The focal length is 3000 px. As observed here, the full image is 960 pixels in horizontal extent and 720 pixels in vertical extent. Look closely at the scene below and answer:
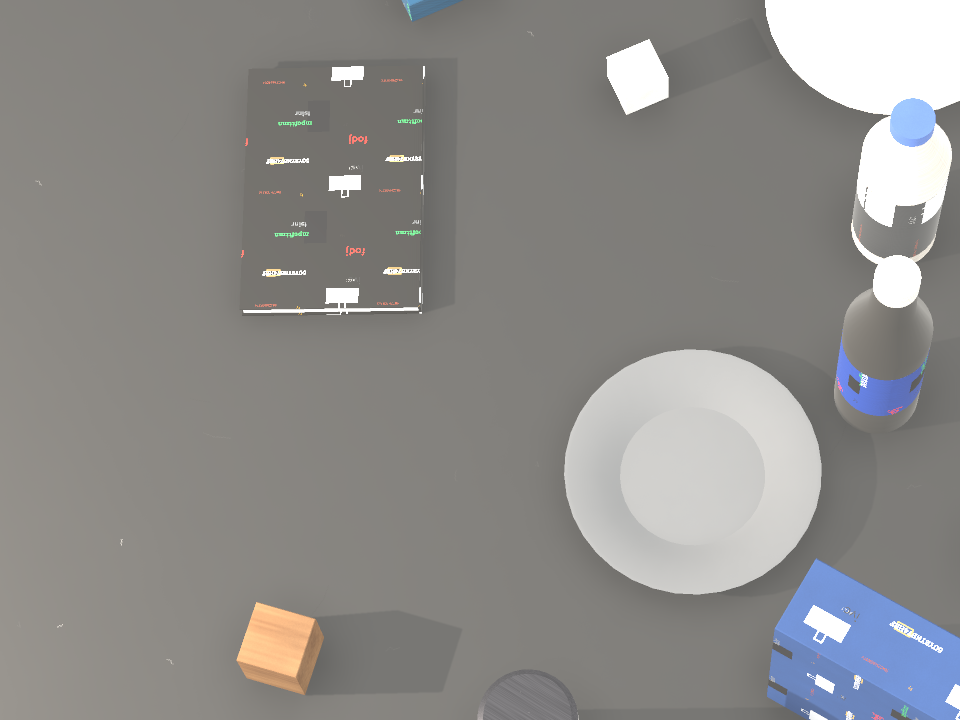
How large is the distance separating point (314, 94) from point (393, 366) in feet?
0.724

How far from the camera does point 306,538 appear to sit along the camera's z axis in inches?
84.06

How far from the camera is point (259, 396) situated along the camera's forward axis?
2.174 m

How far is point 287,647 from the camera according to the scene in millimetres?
2055

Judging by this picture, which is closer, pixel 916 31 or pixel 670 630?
pixel 670 630

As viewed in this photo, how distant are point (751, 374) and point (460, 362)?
21.1 cm

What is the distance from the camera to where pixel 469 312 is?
2185mm

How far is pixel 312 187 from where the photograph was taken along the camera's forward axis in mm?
2212

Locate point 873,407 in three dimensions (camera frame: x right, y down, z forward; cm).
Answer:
(27.3, 3.3, 208.2)

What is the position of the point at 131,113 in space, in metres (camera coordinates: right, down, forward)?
(-0.262, -0.186, 2.256)

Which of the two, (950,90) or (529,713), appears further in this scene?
(950,90)

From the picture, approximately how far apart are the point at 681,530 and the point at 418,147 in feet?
1.149

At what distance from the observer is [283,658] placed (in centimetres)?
205.2

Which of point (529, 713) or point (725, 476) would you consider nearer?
point (529, 713)

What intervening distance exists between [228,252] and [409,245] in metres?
0.136

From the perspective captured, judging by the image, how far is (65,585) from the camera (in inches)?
84.04

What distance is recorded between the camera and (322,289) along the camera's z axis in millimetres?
2184
